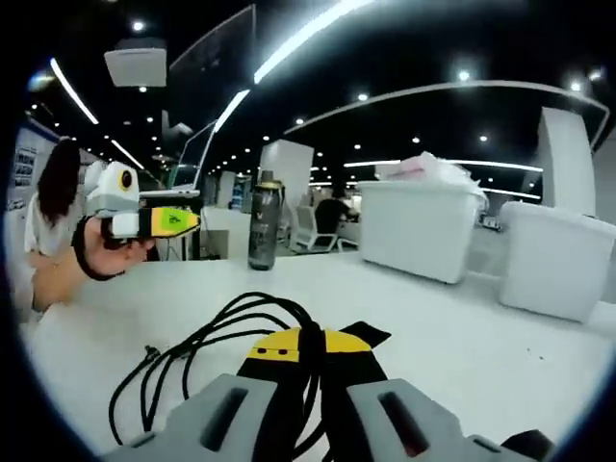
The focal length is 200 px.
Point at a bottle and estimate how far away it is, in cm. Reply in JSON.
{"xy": [266, 196], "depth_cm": 46.7}
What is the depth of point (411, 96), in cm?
247.0
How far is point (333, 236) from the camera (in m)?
2.652
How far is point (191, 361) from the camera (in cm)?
14.4
